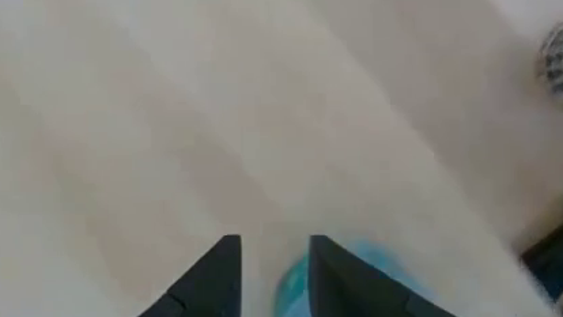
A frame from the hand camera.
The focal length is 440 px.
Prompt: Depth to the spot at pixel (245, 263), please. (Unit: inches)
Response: 7.2 in

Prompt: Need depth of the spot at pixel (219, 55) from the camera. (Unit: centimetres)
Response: 17.0 cm

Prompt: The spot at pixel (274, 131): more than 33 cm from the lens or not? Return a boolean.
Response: false

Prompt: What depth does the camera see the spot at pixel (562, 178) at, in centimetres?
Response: 33.7 cm

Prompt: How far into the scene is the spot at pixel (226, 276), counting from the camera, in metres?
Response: 0.076 m

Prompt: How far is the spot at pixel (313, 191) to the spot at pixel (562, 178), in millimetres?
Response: 246 mm

